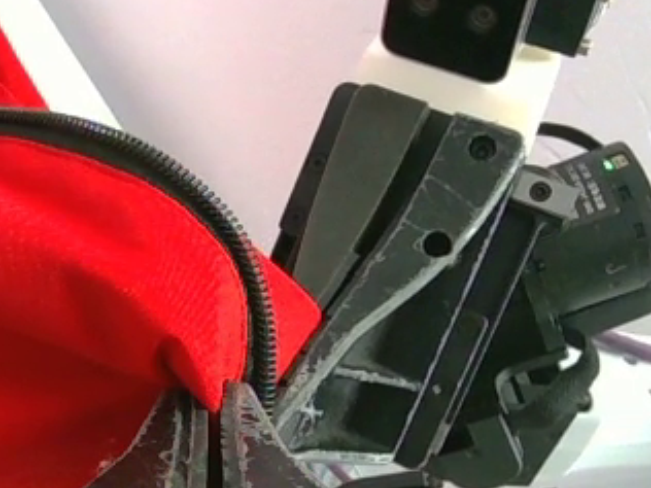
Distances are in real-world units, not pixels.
Measure point (314, 367) to point (231, 466), straight line. Roughly is fine. Spell it out.
=> three inches
How far do you reckon point (316, 451) is from point (307, 52)? Roughly is fine. Spell it out.
=> twenty-two inches
Looking at this photo, what's the depth of point (268, 75)? Roughly is fine. Spell it out.
=> twenty-nine inches
How do point (332, 349) and point (307, 52) compare, which is closer to the camera?
=> point (332, 349)
Please report how much more distance separates the camera from point (617, 468) than from point (231, 466). Roughly is fine. Spell it out.
=> fourteen inches
